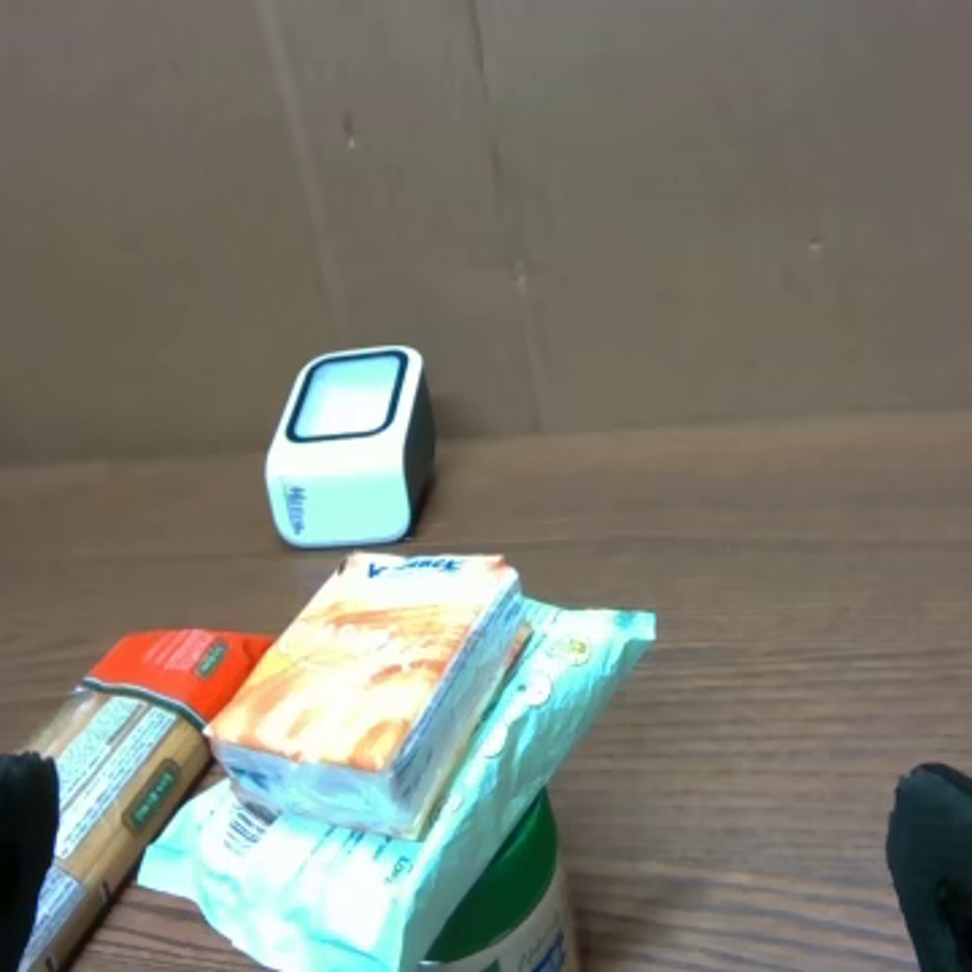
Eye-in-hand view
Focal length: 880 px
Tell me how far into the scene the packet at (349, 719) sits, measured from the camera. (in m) 0.194 meters
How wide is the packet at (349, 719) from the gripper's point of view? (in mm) 53 millimeters
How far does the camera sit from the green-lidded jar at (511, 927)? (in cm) 21.5 centimeters
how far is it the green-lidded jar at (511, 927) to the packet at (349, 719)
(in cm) 7.1 centimeters
